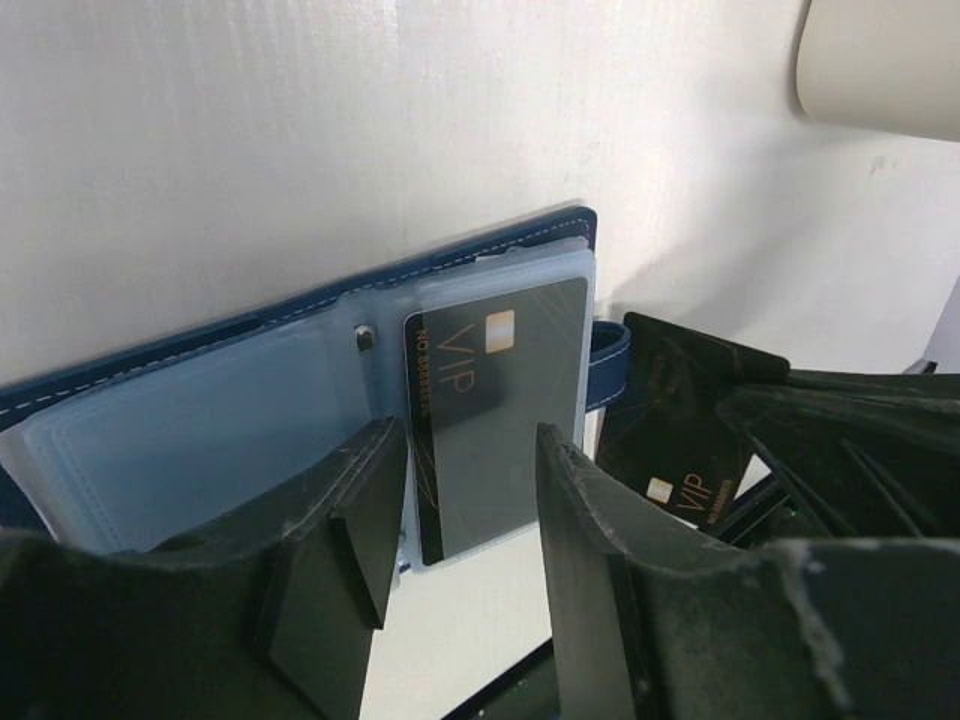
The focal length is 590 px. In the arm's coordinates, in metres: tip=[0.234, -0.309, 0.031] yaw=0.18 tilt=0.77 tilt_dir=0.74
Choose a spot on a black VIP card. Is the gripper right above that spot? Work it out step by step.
Black VIP card: at (675, 413)
Where the gripper would land: (445, 413)
Offset right in the image ≈ 0.084 m
Offset up in the image ≈ -0.025 m
Image right, in the arm's axes = (cos(yaw), sin(yaw)) = (cos(0.18), sin(0.18)) = (0.984, 0.179)
Image up, in the arm's axes = (-sin(yaw), cos(yaw)) = (-0.179, 0.984)
Move = offset right · image right + offset up · image up = 0.084 · (0.984, 0.179) + (-0.025) · (-0.179, 0.984) = (0.087, -0.010) m
Goal = tip + move = (0.234, -0.309) + (0.087, -0.010) = (0.321, -0.319) m
Distance to move = √(0.087² + (-0.010)²) = 0.088 m
Lined up (within 0.02 m)? 0.088 ≥ 0.02, so no
